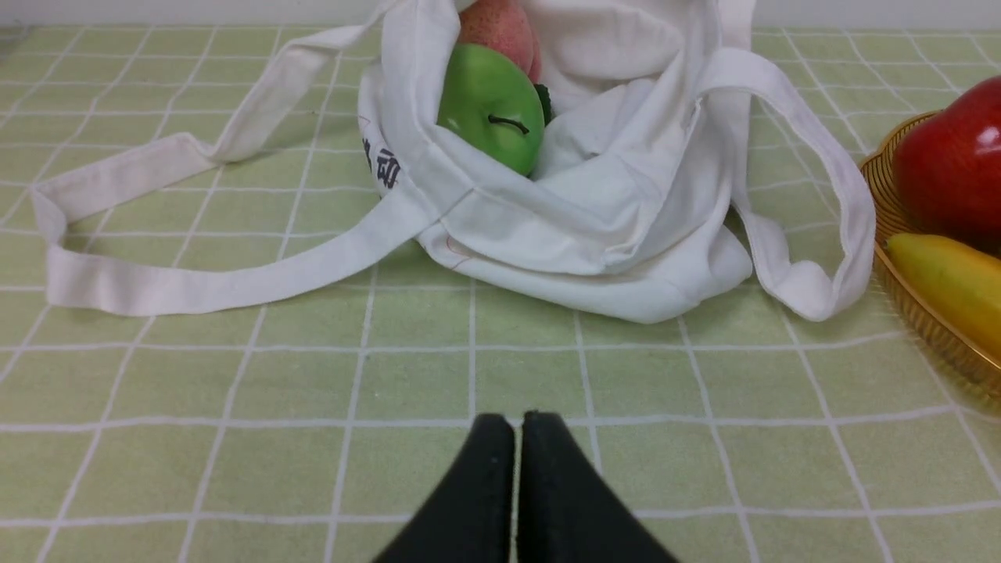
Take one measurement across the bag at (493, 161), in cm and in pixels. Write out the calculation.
Physical span ≈ 36.9 cm
Opposite edges: (100, 161), (852, 161)
Span in the image = 852 - 100 = 752 px
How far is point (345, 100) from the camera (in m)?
0.462
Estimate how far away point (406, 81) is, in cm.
29.7
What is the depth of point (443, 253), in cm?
30.1
